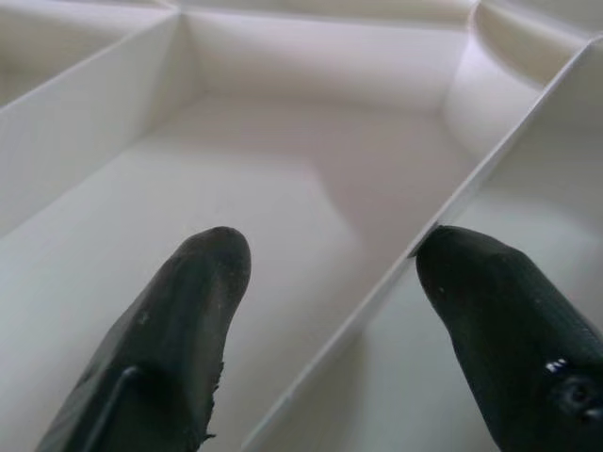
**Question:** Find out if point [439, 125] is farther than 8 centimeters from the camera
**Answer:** yes

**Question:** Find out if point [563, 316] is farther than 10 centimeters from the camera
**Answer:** no

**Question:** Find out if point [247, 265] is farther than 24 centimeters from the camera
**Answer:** no

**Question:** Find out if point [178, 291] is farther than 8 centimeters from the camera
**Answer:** no

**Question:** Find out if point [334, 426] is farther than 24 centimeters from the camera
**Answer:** no

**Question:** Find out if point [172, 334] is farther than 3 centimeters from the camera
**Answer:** yes

